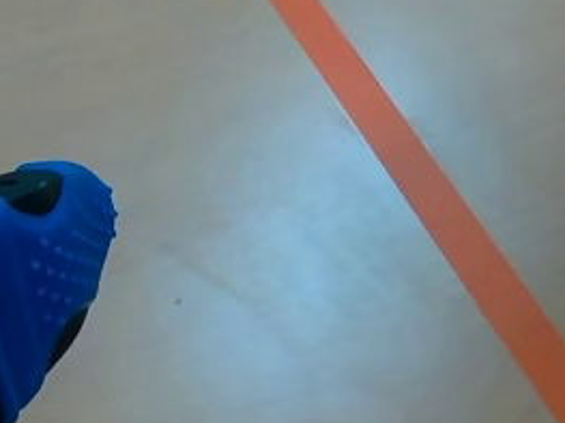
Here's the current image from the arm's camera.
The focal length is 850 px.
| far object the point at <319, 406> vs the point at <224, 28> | The point at <224, 28> |
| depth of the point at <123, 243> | 0.291 m |
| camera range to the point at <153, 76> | 0.327 m |
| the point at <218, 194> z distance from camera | 0.303 m |
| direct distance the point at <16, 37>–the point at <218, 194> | 0.104 m |
